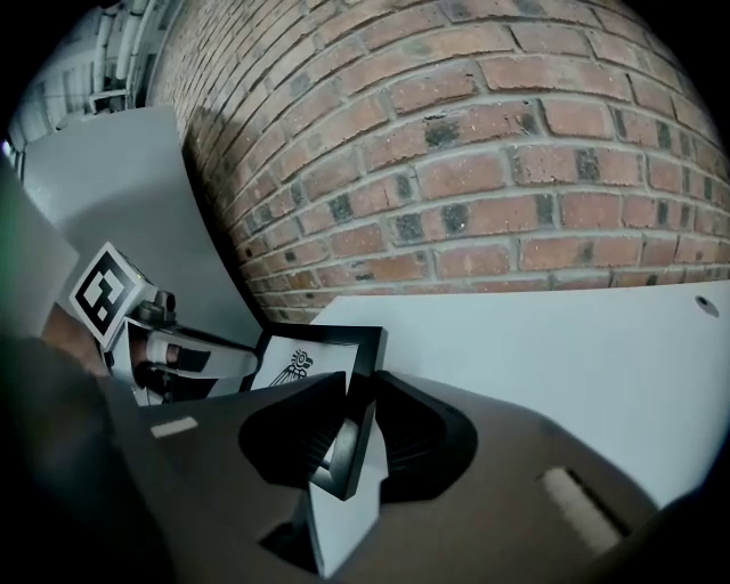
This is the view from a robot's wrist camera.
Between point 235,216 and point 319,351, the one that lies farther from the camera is point 235,216.
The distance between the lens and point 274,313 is 58cm.
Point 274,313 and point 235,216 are 35cm apart.
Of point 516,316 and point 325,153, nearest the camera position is point 516,316.
